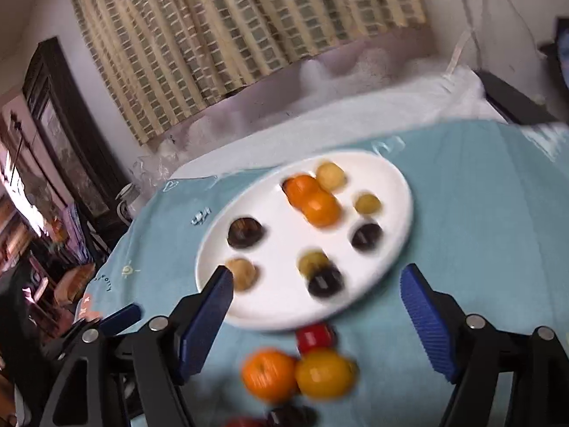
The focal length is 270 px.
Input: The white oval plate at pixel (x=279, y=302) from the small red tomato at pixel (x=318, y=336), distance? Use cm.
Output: Somewhere around 7.0 centimeters.
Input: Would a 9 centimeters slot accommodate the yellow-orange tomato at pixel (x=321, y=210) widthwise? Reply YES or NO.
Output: YES
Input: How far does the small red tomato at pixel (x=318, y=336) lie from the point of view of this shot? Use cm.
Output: Approximately 18.4 centimeters.
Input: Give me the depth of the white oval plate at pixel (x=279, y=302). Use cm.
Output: The white oval plate at pixel (x=279, y=302) sits about 24.3 centimeters away.
